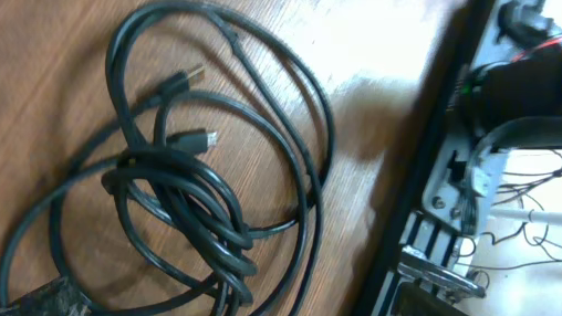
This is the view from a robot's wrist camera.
Operator: Does the extended centerline of the gripper come within 20 mm of the small plug near <194, 140>? (Y/N)
Robot: N
Operator: What depth would a depth sensor at the camera report for the small plug near <194, 140>? In mm, please. A rough figure will do.
Robot: ~220 mm
